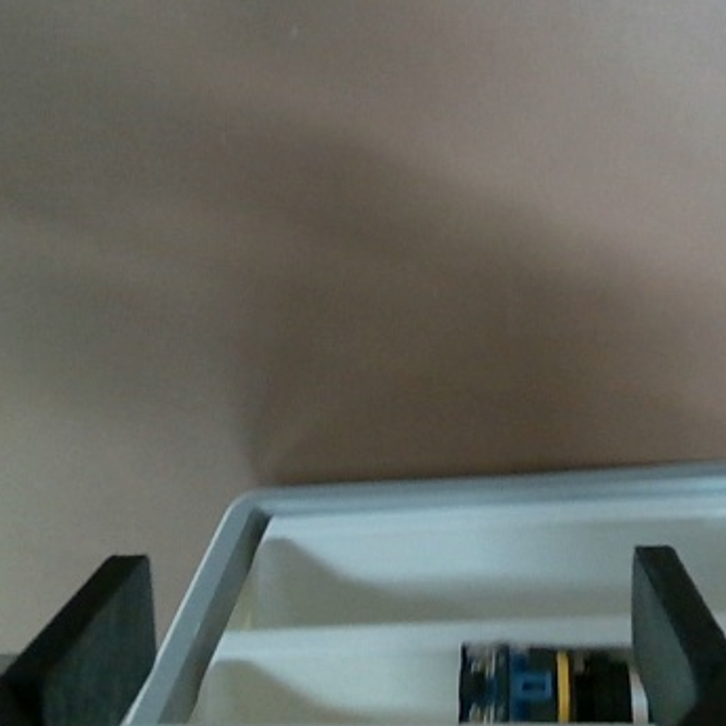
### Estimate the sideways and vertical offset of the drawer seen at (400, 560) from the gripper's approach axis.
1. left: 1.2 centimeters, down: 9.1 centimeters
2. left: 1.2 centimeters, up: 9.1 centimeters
1

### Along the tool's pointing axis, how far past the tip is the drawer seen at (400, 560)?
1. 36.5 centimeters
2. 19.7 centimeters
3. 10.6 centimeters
2

